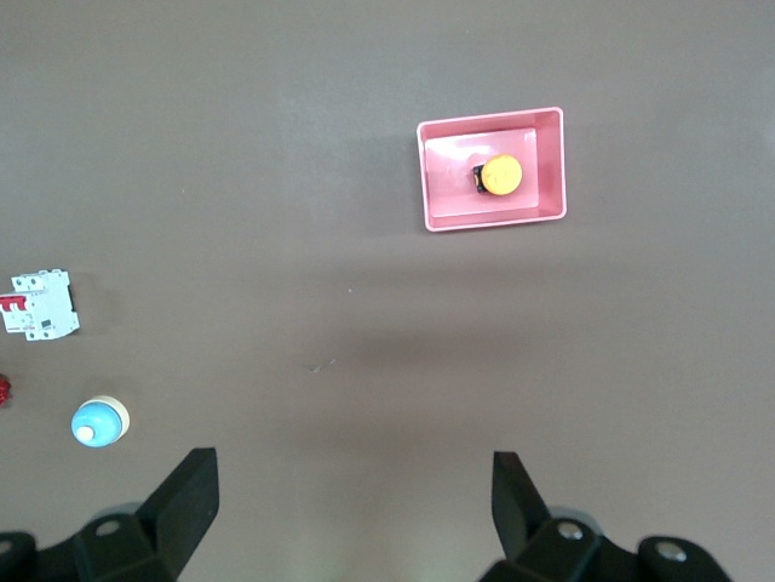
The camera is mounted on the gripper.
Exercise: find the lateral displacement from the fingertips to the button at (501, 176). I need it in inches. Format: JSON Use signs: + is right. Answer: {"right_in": 4.8}
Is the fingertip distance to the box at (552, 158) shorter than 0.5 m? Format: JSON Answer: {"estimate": true}
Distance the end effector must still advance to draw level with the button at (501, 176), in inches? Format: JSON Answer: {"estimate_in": 12.2}
